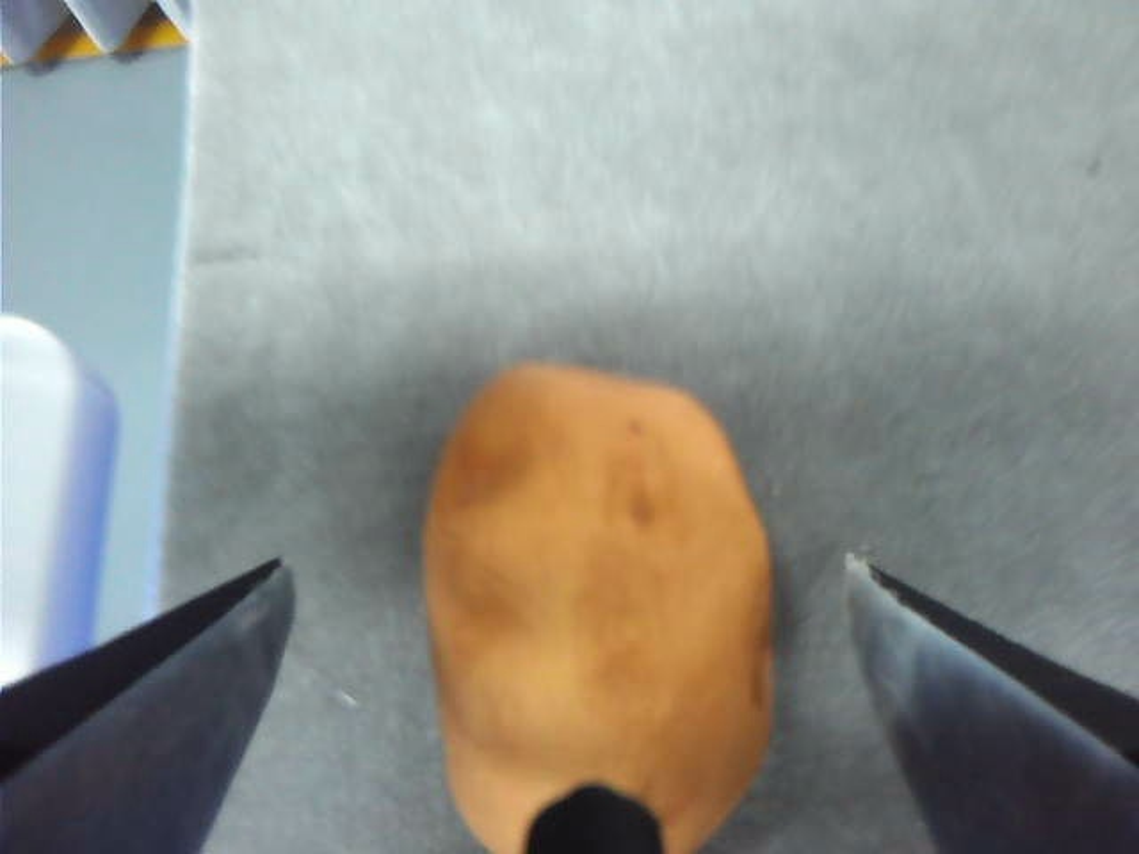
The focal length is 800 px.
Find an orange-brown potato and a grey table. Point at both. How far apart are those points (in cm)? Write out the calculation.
Orange-brown potato: pixel (588, 516), depth ≈ 11.9 cm
Grey table: pixel (712, 178), depth ≈ 22.1 cm
Offset across the image ≈ 8.9 cm
Depth offset = 22.1 - 11.9 = 10.2 cm
Distance = √(offset across the image² + depth offset²) = √(8.9² + 10.2²) = 13.5 cm
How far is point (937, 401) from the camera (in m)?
0.191
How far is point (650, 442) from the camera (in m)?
0.127
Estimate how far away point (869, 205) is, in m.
0.215
